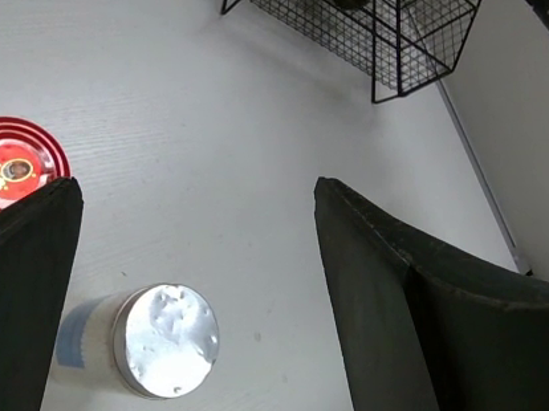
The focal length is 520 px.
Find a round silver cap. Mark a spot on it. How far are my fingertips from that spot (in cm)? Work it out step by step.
Where the fingertips would meet: pixel (196, 187), depth ≈ 14.9 cm
Round silver cap: pixel (167, 332), depth ≈ 26.7 cm
Ahead = object depth − fingertip depth = 26.7 − 14.9 = 11.8 cm
Right of the fingertips ≈ -2.0 cm
Down from the fingertips ≈ 8.8 cm
Distance = √(ahead² + right² + down²) = √(11.8² + (-2.0)² + 8.8²) = 14.9 cm
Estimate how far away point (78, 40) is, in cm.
47.1
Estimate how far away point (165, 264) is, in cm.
44.2
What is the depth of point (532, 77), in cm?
75.3
